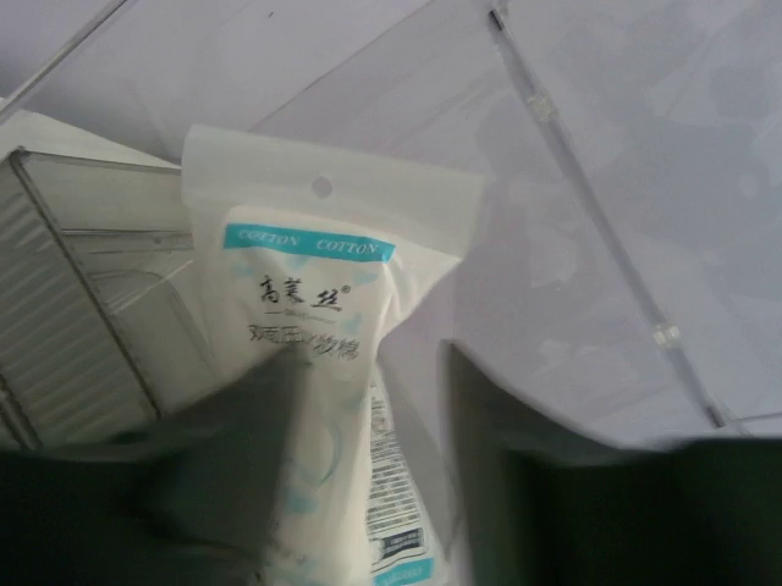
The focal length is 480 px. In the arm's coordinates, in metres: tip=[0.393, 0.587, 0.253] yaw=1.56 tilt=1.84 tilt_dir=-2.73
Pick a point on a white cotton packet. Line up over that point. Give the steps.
White cotton packet: at (324, 243)
Spot straight below the gripper: (371, 353)
Offset right in the image: about -0.036 m
Offset up in the image: about 0.005 m
Image right, in the arm's axes = (cos(yaw), sin(yaw)) = (cos(1.56), sin(1.56)) = (0.011, 1.000)
Image up, in the arm's axes = (-sin(yaw), cos(yaw)) = (-1.000, 0.011)
Move = offset right * image right + offset up * image up = -0.036 * (0.011, 1.000) + 0.005 * (-1.000, 0.011) = (-0.005, -0.036) m
Goal = tip + move = (0.393, 0.587) + (-0.005, -0.036) = (0.388, 0.551) m
Distance to move = sqrt((-0.005)^2 + (-0.036)^2) = 0.036 m
Lined up to begin with (within 0.02 m)? 0.036 >= 0.02, so no
